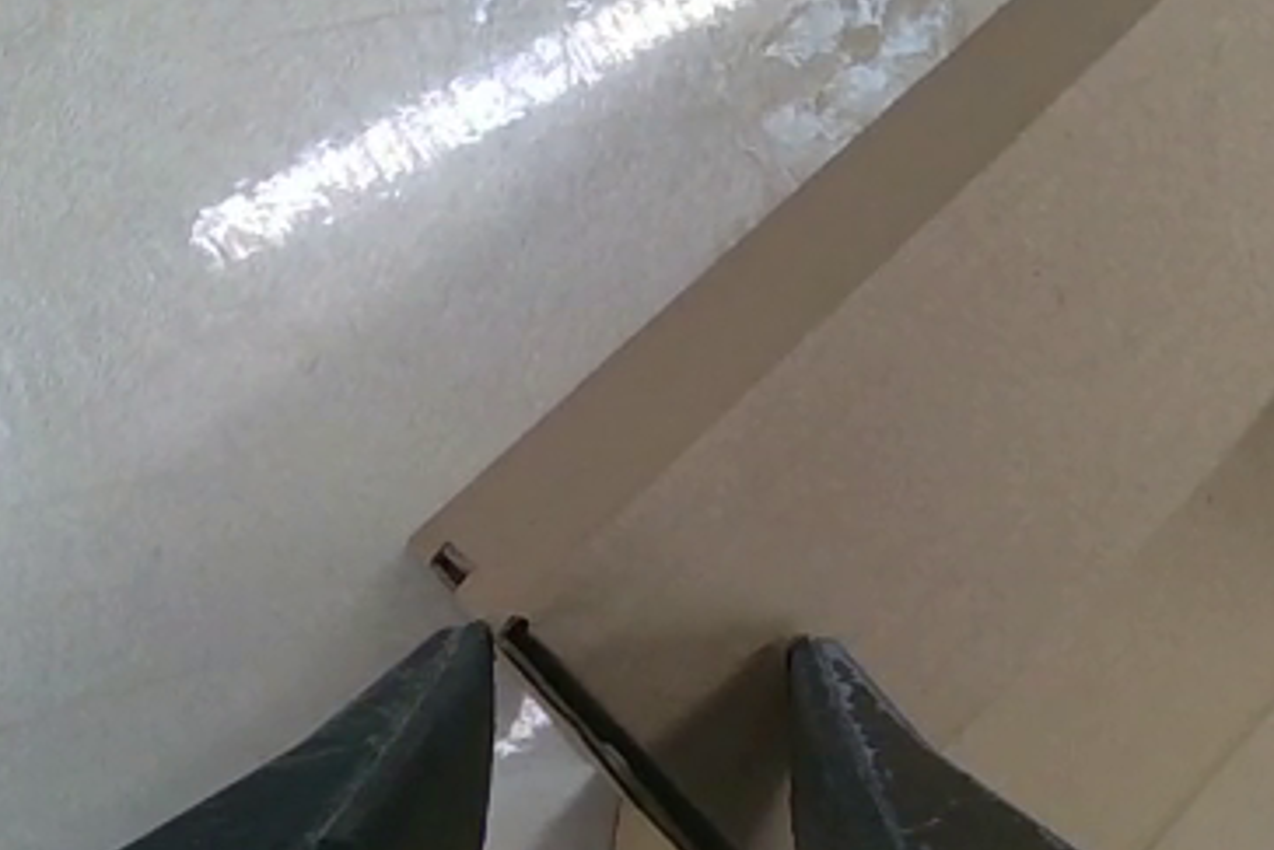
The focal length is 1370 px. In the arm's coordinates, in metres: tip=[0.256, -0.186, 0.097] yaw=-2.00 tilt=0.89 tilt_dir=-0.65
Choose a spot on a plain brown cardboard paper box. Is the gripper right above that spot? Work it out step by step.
Plain brown cardboard paper box: pixel (1034, 418)
Where the gripper would land: (636, 656)
Error right in the image ~ 0.046 m
Error up in the image ~ 0.027 m
Image right, in the arm's axes = (cos(yaw), sin(yaw)) = (cos(-2.00), sin(-2.00)) = (-0.416, -0.909)
Image up, in the arm's axes = (-sin(yaw), cos(yaw)) = (0.909, -0.416)
Move = error right * image right + error up * image up = 0.046 * (-0.416, -0.909) + 0.027 * (0.909, -0.416) = (0.005, -0.053) m
New position = tip + move = (0.256, -0.186) + (0.005, -0.053) = (0.261, -0.239) m
Length of the move = sqrt(0.005**2 + (-0.053)**2) = 0.053 m
Lined up (within 0.02 m)? 0.053 >= 0.02, so no
